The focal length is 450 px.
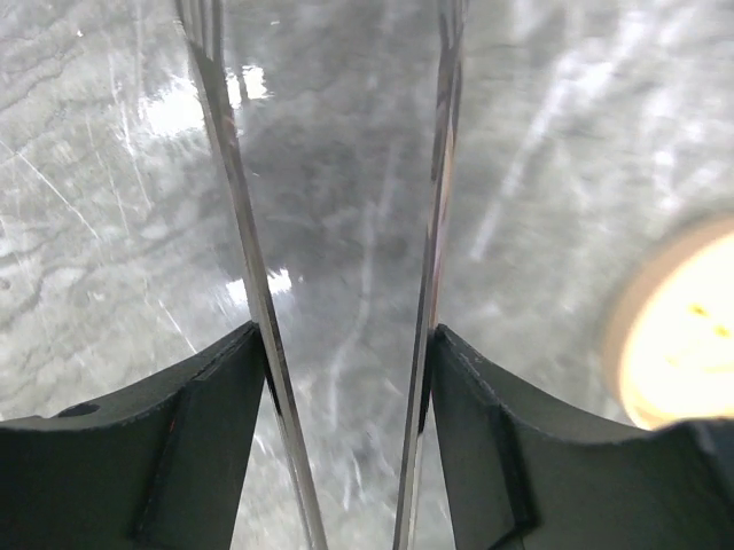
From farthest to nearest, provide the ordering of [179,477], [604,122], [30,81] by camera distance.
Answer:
[604,122], [30,81], [179,477]

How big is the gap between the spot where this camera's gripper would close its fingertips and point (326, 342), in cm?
4.7

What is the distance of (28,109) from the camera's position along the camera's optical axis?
14.5 centimetres

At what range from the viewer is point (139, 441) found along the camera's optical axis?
6.6 centimetres

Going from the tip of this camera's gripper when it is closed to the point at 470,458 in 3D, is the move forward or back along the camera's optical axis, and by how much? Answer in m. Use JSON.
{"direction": "back", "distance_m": 0.059}

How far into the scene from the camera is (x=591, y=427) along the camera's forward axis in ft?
0.22

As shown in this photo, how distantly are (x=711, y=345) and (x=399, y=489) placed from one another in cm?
17.0

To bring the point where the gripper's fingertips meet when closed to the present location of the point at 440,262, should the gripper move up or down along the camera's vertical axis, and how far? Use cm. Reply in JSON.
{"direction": "up", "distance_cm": 2.4}

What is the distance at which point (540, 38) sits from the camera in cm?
15.5

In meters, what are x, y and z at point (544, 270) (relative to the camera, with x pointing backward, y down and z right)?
(-0.193, -0.003, 0.077)

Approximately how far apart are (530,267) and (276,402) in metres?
0.13

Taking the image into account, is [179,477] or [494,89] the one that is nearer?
[179,477]

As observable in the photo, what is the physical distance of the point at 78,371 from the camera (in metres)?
0.18

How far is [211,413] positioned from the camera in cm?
9.6

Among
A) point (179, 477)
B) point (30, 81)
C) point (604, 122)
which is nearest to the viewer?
point (179, 477)

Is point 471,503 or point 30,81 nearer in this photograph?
point 471,503

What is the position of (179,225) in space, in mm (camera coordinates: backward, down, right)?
(-166, -20, -69)

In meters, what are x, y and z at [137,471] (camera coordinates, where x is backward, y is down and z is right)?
(-0.066, 0.029, -0.034)

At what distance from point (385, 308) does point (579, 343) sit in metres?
0.10

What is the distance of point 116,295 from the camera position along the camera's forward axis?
17.4cm

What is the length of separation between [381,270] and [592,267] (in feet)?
0.31

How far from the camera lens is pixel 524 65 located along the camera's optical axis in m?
0.16

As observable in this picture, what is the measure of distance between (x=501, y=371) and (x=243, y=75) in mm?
124

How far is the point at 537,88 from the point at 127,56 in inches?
5.52

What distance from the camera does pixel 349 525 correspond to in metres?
0.24

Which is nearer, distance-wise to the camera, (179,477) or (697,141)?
(179,477)

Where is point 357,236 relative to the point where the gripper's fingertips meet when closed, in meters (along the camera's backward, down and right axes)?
(-0.027, -0.034, 0.003)
